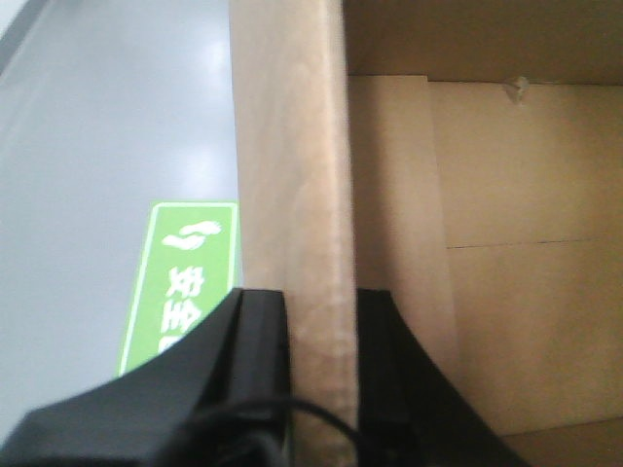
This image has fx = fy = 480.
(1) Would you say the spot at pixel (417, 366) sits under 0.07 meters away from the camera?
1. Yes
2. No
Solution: 2.
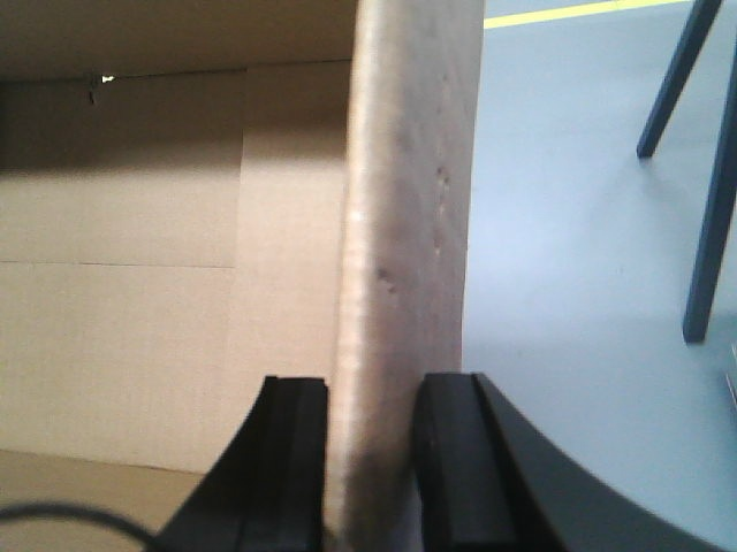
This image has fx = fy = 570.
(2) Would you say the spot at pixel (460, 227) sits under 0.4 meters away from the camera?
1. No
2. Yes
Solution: 2.
